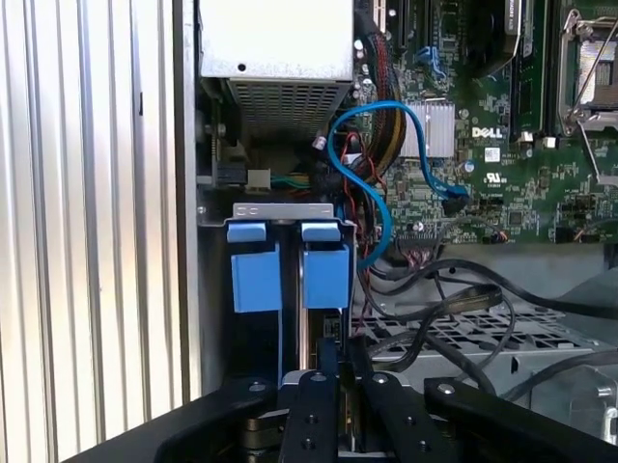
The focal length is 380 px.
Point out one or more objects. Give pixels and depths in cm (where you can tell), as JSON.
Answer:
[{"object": "power supply", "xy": [275, 43], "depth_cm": 15.2}, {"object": "blue cable", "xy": [368, 187]}, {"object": "disk", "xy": [325, 275], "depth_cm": 17.0}]

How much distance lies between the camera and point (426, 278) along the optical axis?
1.037 ft

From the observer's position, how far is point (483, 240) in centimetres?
31.8

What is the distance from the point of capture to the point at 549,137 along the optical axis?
29.9cm

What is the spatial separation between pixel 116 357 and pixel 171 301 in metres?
0.064

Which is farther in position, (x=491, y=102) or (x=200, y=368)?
(x=491, y=102)

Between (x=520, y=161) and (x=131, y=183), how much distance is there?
32.0cm

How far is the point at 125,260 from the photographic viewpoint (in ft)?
1.010

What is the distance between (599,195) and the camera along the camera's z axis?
328mm

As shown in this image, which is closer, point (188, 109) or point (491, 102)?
point (188, 109)

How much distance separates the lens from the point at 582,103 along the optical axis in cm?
31.6

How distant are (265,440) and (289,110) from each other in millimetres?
156

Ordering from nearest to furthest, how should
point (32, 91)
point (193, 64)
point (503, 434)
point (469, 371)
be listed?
point (503, 434)
point (193, 64)
point (469, 371)
point (32, 91)

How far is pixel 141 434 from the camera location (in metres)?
0.087

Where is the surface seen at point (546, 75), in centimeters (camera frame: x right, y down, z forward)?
(18.5, -12.5, 29.3)

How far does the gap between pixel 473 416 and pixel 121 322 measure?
0.289m

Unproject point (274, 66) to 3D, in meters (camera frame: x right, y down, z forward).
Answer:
(-0.013, -0.069, 0.153)

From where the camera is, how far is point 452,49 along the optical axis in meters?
0.303
